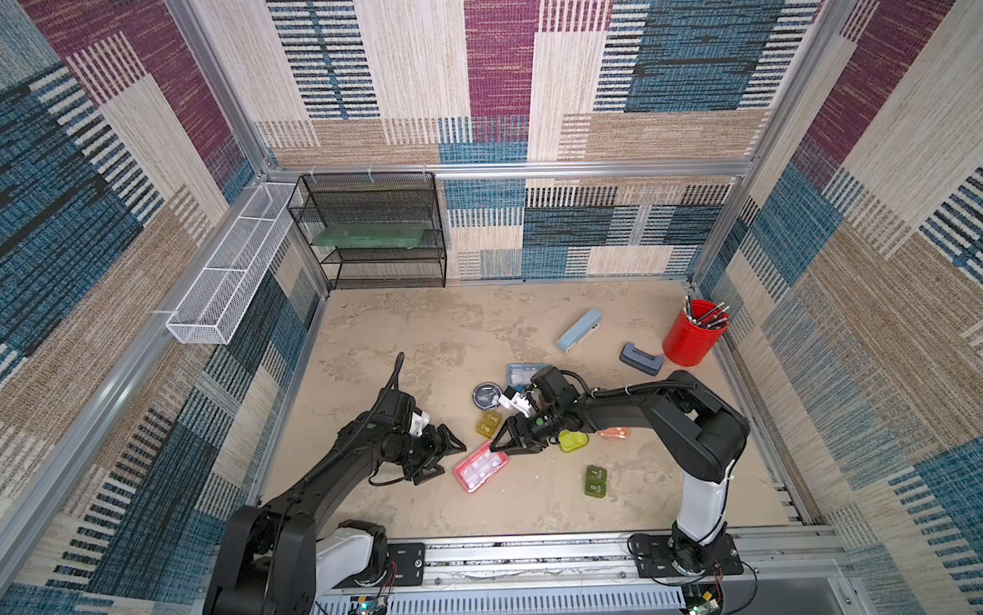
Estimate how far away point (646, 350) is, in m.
1.057
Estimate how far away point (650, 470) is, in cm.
86.5
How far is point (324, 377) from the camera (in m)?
1.027
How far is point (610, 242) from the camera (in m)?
1.177
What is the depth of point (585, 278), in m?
1.276
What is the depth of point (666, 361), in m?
1.040
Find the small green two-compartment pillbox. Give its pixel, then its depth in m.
(595, 486), 0.817 m
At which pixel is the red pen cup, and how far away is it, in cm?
(700, 327), 91.6 cm
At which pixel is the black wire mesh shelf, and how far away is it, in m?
(369, 233), 0.992 m
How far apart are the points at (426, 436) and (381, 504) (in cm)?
19.7
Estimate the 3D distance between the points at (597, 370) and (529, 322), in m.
0.240
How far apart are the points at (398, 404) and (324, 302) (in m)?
0.690
